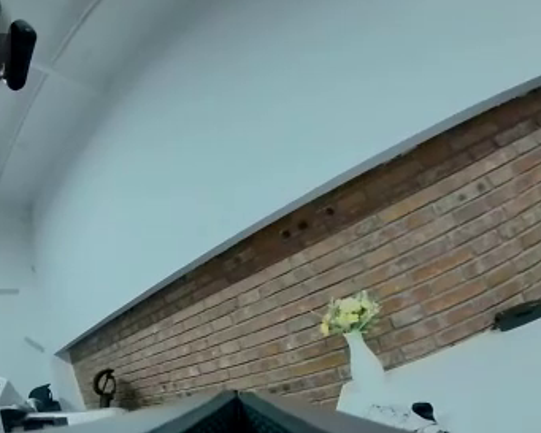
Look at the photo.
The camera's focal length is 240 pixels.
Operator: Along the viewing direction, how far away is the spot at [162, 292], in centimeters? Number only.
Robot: 115.9
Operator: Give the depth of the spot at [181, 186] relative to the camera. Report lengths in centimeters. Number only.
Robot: 105.0
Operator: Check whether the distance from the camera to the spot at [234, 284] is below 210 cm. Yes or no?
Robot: yes
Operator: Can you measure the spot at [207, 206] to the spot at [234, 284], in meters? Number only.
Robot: 0.355
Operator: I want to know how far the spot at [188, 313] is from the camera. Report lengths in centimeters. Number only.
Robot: 106.9
